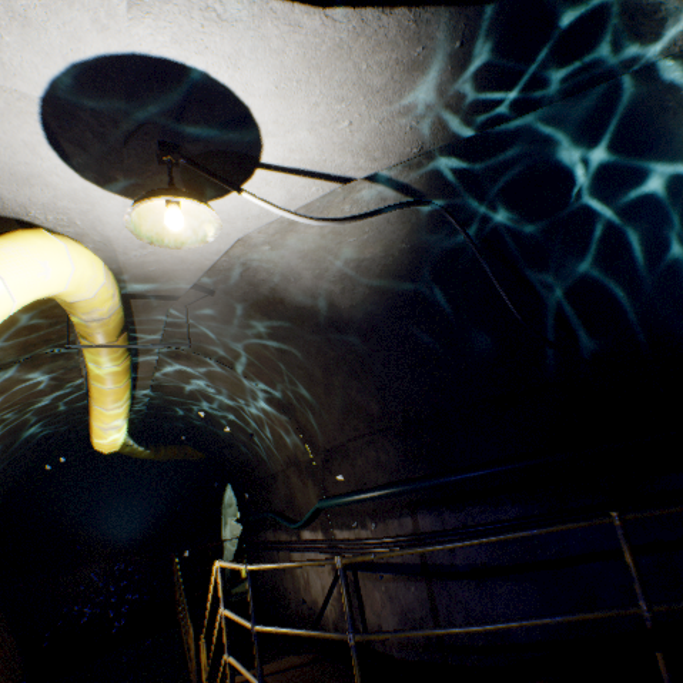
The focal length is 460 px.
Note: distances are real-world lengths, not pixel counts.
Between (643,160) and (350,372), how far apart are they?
312 centimetres

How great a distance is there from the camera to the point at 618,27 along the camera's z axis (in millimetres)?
2418

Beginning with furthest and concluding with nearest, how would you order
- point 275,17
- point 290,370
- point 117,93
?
point 290,370 → point 117,93 → point 275,17

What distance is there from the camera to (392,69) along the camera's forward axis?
2.49m

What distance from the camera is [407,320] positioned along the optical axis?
4.25 meters

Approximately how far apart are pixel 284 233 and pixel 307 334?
1.24 m

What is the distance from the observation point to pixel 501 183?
345 centimetres

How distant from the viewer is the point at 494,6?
2231 mm

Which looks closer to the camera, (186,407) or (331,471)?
(331,471)

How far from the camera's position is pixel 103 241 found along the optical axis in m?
3.53

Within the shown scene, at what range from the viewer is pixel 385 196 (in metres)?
3.54

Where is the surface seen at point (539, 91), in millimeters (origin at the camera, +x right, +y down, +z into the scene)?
(1217, -1511, 2760)

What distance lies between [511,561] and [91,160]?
14.1 ft

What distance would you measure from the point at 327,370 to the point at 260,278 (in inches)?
48.1

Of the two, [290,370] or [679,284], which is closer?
[679,284]

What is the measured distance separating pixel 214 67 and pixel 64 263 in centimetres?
155

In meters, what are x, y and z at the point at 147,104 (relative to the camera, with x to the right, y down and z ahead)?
(-0.98, -1.20, 2.50)

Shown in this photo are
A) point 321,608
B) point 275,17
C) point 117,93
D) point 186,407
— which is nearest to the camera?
point 275,17

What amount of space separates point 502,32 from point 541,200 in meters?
1.45

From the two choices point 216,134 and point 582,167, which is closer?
point 216,134

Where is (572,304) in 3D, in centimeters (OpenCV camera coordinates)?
(203, -32, 385)

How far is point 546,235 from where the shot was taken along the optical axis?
12.1 ft

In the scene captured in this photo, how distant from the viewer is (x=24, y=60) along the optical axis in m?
2.22
